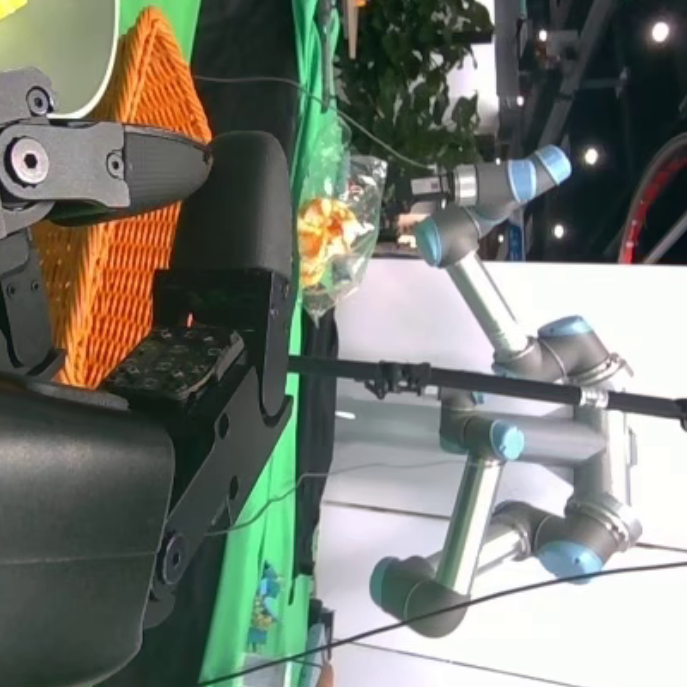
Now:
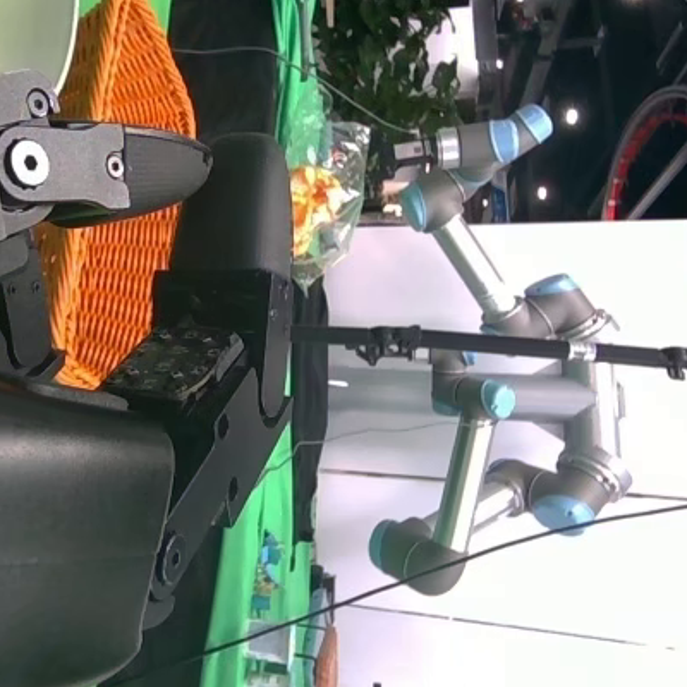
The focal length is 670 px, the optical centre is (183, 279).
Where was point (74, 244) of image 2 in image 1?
[89, 272]
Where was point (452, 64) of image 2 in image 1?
[472, 99]
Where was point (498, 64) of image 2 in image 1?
[519, 101]
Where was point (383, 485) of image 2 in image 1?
[387, 520]
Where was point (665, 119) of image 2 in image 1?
[686, 163]
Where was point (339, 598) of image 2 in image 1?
[337, 635]
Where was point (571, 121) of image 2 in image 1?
[590, 160]
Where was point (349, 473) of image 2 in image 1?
[353, 506]
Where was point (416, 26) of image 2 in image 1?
[438, 61]
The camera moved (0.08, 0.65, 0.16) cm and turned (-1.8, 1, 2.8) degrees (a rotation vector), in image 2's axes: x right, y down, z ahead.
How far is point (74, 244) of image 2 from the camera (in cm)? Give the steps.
Match in image 1: (89, 272)
Lens distortion: small
Without the rotation = (89, 272) rotated by (1.8, -1, -2.8) degrees = (76, 256)
Disparity in y = 256 - 244 = 12 px
Pixels from centre = 256 - 279 = -23 px
Depth = (focal length × move down - pixels from centre × move ahead) / disparity = (670 × 0.65 - (-23) × 0.16) / 12 = (435.5 - (-3.68)) / 12 = 439.18 / 12 = 36.6 cm
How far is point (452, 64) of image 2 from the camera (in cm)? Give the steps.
Match in image 1: (472, 99)
Lens distortion: small
Without the rotation = (472, 99) rotated by (1.8, -1, -2.8) degrees = (451, 64)
Disparity in x = 451 - 452 = -1 px, too small to triangulate
Depth ≈ 418.8 cm
